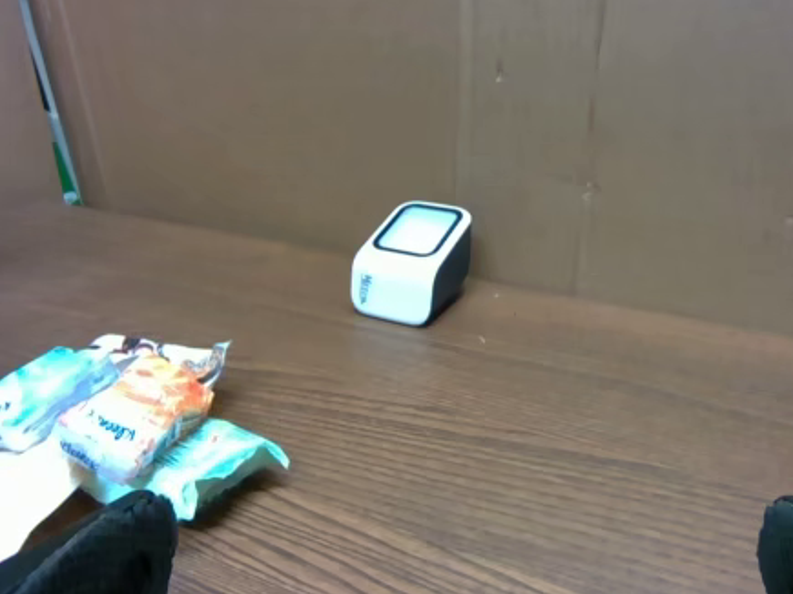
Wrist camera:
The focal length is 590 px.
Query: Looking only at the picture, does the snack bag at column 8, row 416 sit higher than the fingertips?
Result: Yes.
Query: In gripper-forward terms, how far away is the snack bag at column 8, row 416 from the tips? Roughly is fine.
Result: Around 0.21 metres.
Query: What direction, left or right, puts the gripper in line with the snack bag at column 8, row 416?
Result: Left.
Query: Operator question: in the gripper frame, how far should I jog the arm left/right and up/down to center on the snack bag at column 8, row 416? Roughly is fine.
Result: Left: 0.27 metres, down: 0.13 metres.
